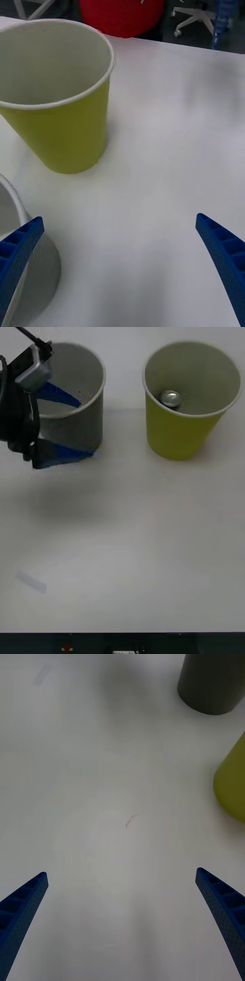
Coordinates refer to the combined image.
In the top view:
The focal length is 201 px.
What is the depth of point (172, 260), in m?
0.368
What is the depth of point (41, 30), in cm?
34.0
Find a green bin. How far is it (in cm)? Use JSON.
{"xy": [66, 122], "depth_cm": 27.9}
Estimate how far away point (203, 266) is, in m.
0.364
